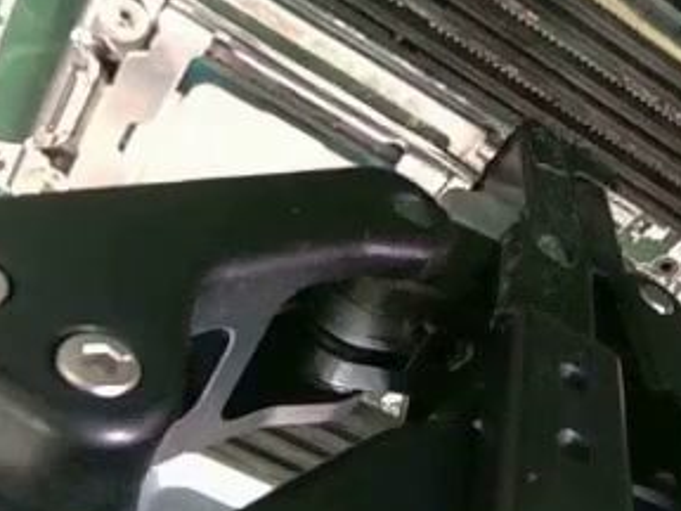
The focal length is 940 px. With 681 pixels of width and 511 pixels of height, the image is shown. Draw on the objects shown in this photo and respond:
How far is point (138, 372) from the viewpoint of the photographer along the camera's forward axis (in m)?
0.074

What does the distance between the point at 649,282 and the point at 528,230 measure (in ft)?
0.064

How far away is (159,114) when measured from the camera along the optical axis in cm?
17.8

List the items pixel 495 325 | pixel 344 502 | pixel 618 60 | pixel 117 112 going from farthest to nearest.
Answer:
pixel 117 112, pixel 618 60, pixel 495 325, pixel 344 502

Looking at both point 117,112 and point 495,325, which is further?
point 117,112

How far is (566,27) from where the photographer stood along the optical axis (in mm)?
154

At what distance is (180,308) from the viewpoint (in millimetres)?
82

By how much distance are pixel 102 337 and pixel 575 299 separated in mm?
56

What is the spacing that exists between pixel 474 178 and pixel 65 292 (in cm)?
11.0

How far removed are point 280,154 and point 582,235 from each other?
0.071 m

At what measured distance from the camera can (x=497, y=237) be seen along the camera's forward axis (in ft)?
0.397

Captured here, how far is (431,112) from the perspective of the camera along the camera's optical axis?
0.566ft

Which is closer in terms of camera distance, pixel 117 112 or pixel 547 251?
pixel 547 251

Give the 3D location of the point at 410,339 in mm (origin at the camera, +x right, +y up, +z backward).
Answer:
(8, -10, -111)

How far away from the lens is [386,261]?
4.05 inches

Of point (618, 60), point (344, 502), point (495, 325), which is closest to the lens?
point (344, 502)

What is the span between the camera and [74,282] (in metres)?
0.079

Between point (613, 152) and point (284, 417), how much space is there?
3.52 inches

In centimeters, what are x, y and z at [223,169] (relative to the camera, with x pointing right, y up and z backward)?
(-2.2, 1.6, -18.3)

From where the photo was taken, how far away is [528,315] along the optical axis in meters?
0.095

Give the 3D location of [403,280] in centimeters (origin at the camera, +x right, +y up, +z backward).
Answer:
(0.7, -0.3, -10.7)
